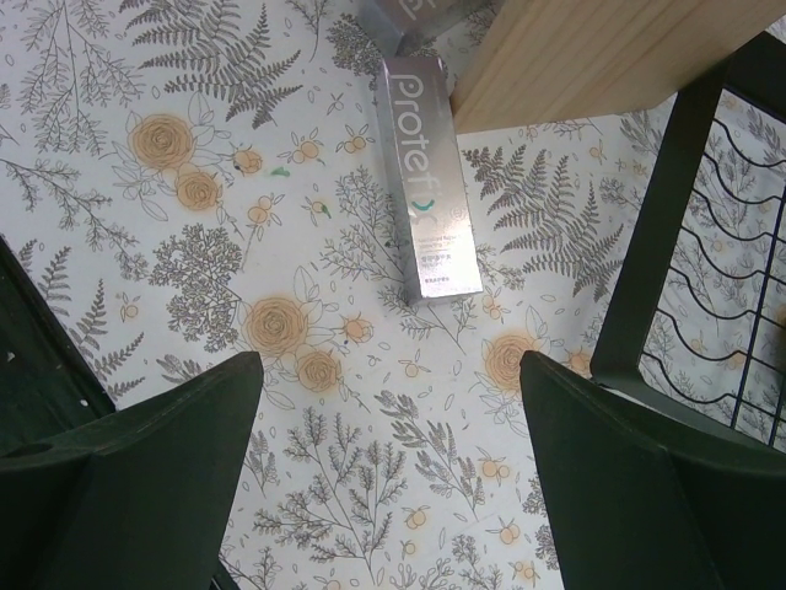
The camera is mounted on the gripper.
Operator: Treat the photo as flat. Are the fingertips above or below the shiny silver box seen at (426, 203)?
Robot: below
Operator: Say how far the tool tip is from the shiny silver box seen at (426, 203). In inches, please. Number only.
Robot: 7.4
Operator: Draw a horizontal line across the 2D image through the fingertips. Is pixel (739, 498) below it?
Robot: yes
